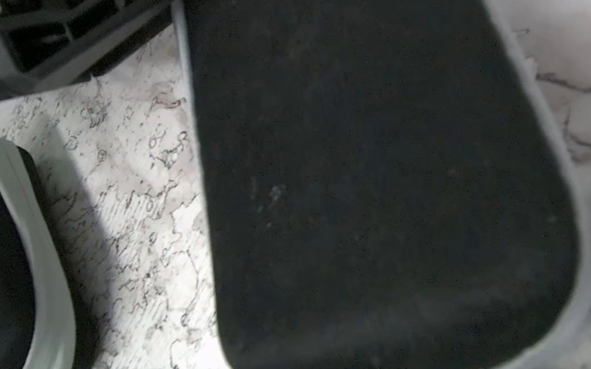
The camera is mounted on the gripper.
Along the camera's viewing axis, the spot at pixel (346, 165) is 8.6 cm out.
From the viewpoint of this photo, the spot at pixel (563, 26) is 9.6 cm away.
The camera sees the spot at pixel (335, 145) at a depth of 8.9 cm.
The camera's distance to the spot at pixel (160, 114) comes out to 20.4 cm.
